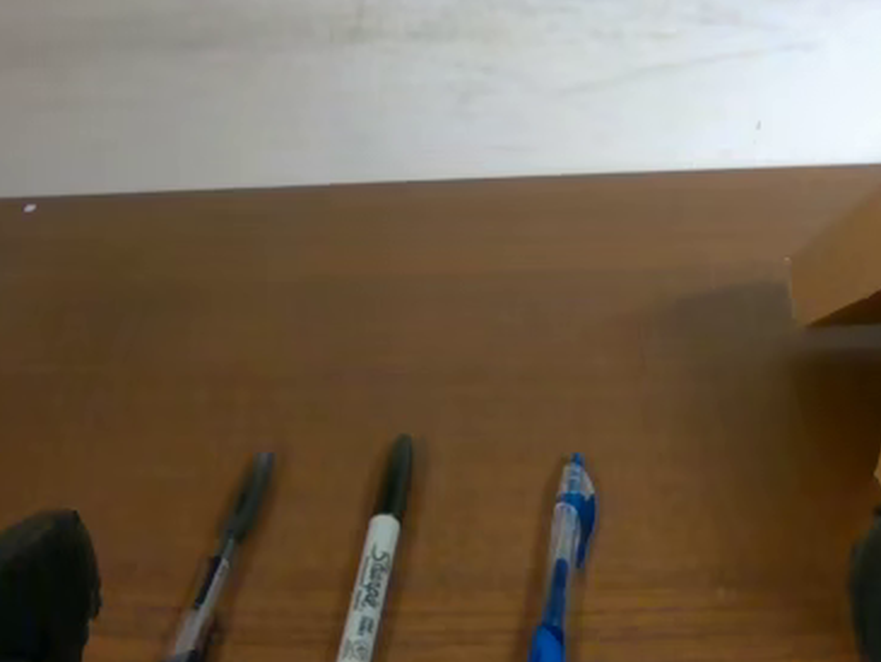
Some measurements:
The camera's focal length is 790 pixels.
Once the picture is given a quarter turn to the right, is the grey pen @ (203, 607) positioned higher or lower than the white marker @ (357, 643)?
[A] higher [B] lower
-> A
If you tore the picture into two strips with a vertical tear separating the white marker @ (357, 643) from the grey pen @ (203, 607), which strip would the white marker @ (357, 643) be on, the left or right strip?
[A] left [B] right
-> B
